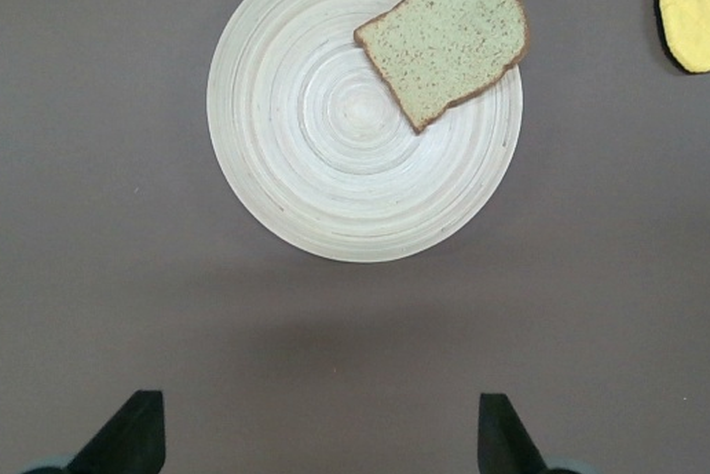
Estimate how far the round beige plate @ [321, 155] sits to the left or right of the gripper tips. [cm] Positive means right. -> -2.7
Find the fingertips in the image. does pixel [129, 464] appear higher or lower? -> lower
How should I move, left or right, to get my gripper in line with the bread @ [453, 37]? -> right
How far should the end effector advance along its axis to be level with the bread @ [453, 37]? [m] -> 0.347
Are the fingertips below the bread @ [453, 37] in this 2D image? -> yes
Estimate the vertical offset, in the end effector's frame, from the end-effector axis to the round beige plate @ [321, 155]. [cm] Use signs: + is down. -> -7.6
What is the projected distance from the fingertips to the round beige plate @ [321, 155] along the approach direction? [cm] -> 38.3
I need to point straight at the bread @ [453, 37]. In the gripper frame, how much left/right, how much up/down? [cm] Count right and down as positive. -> (9.8, -18.4)
